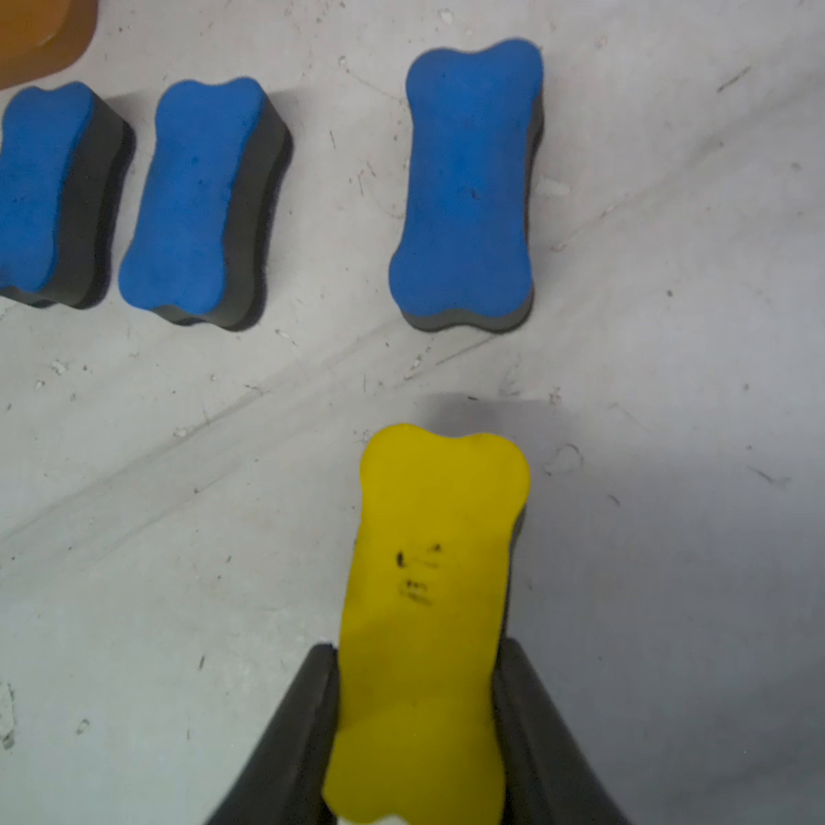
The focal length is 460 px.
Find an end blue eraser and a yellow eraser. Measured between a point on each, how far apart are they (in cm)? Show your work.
End blue eraser: at (40, 256), depth ≈ 14.9 cm
Yellow eraser: at (415, 754), depth ≈ 7.9 cm
Difference across the image ≈ 15.6 cm
Depth difference = 14.9 − 7.9 = 7.0 cm
Distance = √(difference across the image² + depth difference²) = √(15.6² + 7.0²) = 17.1 cm
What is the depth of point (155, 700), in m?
0.140
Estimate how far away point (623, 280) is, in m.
0.126
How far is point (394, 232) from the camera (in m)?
0.144
